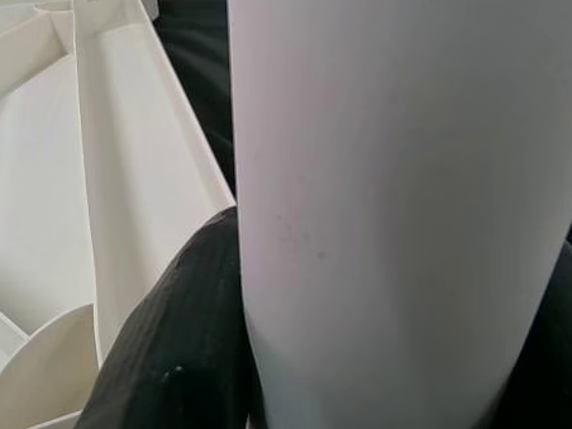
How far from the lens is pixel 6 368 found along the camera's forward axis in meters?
0.131

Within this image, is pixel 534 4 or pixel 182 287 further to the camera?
pixel 182 287

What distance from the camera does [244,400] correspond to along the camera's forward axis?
66 mm

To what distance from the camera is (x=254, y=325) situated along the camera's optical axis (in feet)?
0.205

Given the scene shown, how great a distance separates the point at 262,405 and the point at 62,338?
95 millimetres

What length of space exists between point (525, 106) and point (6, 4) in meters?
0.416

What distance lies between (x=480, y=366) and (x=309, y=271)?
0.022 m

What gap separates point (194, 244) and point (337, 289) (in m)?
0.026

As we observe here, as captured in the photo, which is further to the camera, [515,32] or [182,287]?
[182,287]

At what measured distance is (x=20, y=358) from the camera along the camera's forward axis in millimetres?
134

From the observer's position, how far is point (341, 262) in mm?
52

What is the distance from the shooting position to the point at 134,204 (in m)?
0.217

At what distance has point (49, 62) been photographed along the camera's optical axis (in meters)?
0.383

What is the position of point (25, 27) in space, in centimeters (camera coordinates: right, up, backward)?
(-18.5, 13.4, -36.6)

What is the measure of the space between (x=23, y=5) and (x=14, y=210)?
208 mm

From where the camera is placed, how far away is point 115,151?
25.5 centimetres

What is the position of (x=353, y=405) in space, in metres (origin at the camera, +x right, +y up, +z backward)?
(0.008, -0.021, -0.058)

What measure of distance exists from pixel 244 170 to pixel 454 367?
31 mm

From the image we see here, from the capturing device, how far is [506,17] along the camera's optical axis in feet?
0.141

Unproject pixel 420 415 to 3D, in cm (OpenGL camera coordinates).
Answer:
(1.5, -2.2, -5.8)
